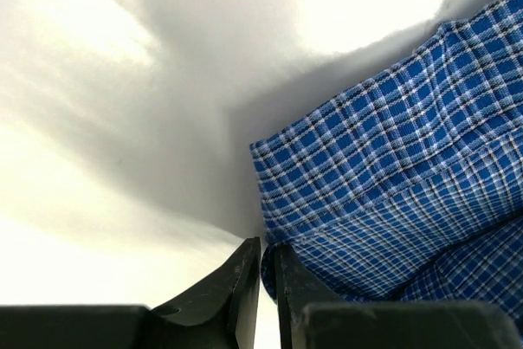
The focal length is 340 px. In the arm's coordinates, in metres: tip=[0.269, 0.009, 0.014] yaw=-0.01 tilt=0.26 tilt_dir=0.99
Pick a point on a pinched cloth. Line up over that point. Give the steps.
Pinched cloth: pixel (409, 190)
Where the gripper would land: (266, 245)
Gap right in the picture ≈ 0.056 m
Gap up in the picture ≈ 0.030 m
Picture right, in the arm's axes = (cos(yaw), sin(yaw)) = (cos(-0.01), sin(-0.01)) = (1.000, -0.010)
Picture up, in the arm's axes = (-sin(yaw), cos(yaw)) = (0.010, 1.000)
Move = gap right × picture right + gap up × picture up = 0.056 × (1.000, -0.010) + 0.030 × (0.010, 1.000) = (0.056, 0.029) m
Target = tip + move = (0.269, 0.009) + (0.056, 0.029) = (0.325, 0.038) m
Distance to move = √(0.056² + 0.029²) = 0.063 m
Already lined up (within 0.02 m)? 0.063 ≥ 0.02, so no
